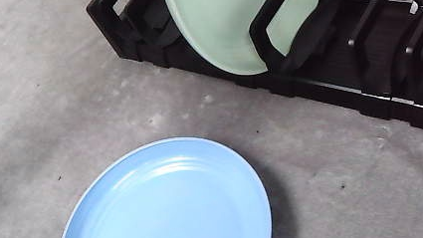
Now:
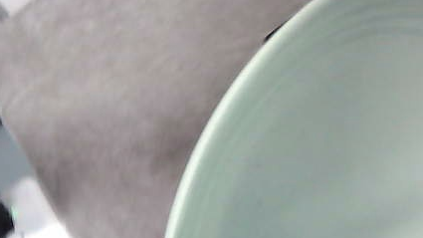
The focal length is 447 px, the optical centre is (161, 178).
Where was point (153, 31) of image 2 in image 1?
[9, 67]
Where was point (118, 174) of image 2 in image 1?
out of view
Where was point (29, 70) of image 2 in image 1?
out of view
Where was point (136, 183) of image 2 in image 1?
[15, 197]
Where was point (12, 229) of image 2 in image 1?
out of view
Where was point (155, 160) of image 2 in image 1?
[30, 168]
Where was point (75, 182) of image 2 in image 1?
out of view
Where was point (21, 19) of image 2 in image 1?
out of view
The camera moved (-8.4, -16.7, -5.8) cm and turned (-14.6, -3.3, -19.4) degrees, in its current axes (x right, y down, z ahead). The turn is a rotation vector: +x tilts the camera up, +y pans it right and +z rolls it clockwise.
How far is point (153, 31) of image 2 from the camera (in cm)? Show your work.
Match in image 1: (9, 67)
Lens distortion: small
Without the rotation = (9, 67) rotated by (14.6, 3.3, 19.4) degrees = (91, -107)
Parallax in y = -107 - 31 = -138 px
Pixels from centre = -107 - 178 = -285 px
Depth = (focal length · move down - pixels from centre · move ahead) / parallax = (447 · (-16.7) - (-285) · (-5.8)) / (-138) = (-7464.9 - 1653) / (-138) = -9117.9 / (-138) = 66.1 cm
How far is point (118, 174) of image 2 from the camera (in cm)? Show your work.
Match in image 1: out of view, so can't triangulate
Depth by eye ≈ 58.4 cm
